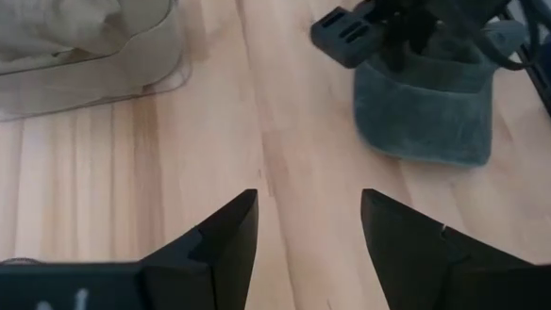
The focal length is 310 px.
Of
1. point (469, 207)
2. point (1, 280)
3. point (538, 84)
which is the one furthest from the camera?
point (538, 84)

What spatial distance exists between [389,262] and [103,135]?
33.1 cm

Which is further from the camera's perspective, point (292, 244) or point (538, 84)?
point (538, 84)

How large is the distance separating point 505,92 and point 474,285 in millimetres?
397

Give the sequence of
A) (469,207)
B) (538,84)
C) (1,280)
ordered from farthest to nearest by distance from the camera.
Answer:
(538,84) → (469,207) → (1,280)

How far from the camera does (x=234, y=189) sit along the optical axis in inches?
12.26

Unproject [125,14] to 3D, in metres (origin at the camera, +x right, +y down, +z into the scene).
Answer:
(-0.127, -0.120, 0.260)

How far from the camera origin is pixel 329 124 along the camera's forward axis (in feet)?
1.10

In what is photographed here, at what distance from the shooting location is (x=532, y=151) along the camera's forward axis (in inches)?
12.96

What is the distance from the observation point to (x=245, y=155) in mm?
323

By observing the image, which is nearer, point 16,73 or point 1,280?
point 1,280

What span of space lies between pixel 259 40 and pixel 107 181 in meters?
0.23

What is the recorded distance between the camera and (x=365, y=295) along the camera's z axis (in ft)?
0.92

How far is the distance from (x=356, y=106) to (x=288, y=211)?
137mm

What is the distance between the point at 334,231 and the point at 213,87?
8.08 inches

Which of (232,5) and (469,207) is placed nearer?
(469,207)

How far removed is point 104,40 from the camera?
10.01 inches

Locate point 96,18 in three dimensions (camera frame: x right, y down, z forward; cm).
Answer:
(-13.7, -10.5, 23.5)

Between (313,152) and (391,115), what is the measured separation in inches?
3.45

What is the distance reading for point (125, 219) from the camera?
301 millimetres

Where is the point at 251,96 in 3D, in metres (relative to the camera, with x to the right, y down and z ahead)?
(-0.027, -0.066, 0.346)

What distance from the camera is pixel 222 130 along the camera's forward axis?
1.090ft

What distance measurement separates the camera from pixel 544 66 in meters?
0.35
